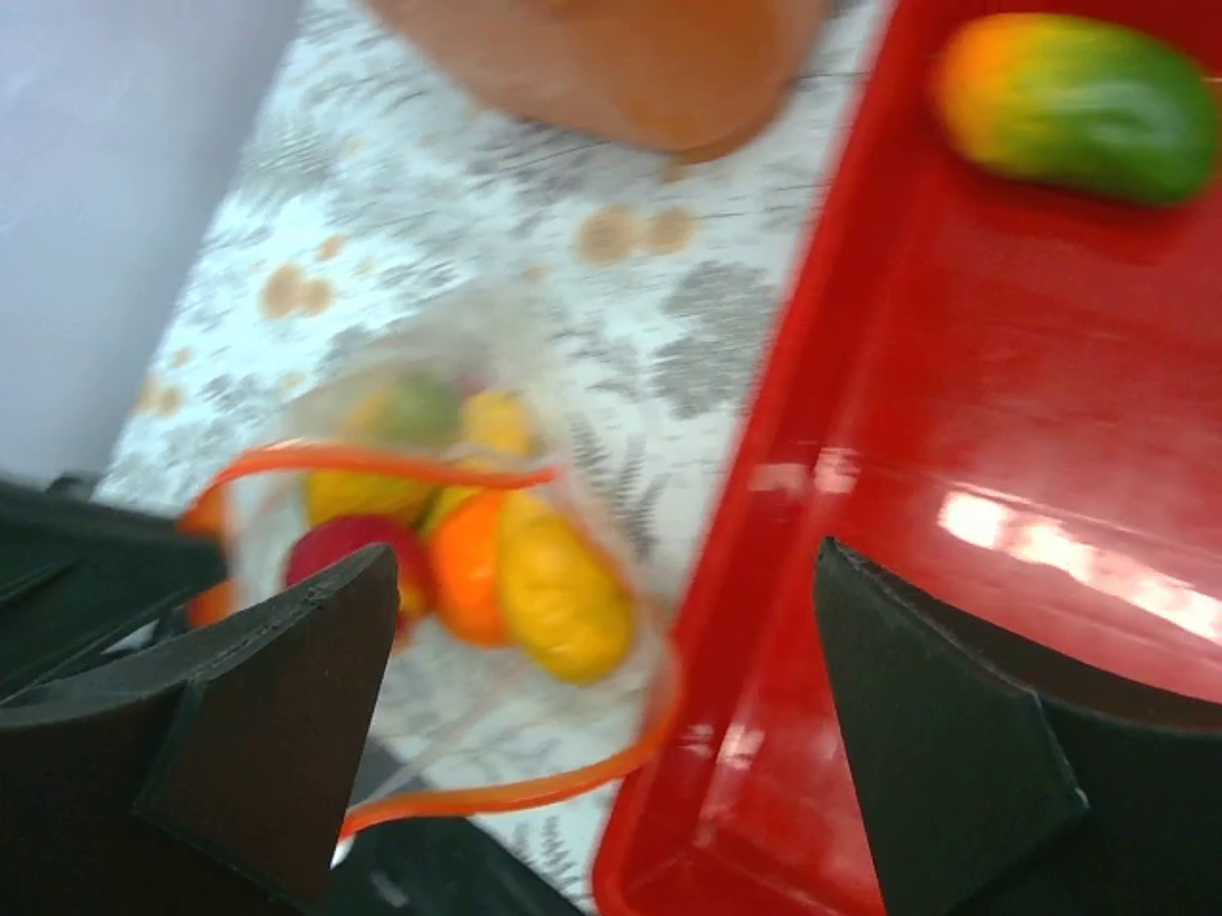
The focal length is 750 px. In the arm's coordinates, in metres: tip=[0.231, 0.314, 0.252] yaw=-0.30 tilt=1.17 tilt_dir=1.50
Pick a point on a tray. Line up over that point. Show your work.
Tray: pixel (990, 395)
Where the gripper would land: (845, 612)
Gap right in the image ≈ 0.070 m
Gap up in the image ≈ 0.094 m
Image right, in the arm's axes = (cos(yaw), sin(yaw)) = (cos(-0.30), sin(-0.30)) = (0.955, -0.296)
Image up, in the arm's axes = (-sin(yaw), cos(yaw)) = (0.296, 0.955)
Move = gap right × image right + gap up × image up = 0.070 × (0.955, -0.296) + 0.094 × (0.296, 0.955) = (0.095, 0.069) m
Target = tip + move = (0.231, 0.314) + (0.095, 0.069) = (0.326, 0.383) m
Length of the move = √(0.095² + 0.069²) = 0.117 m
Lined up before moving (within 0.02 m)? 0.117 ≥ 0.02, so no
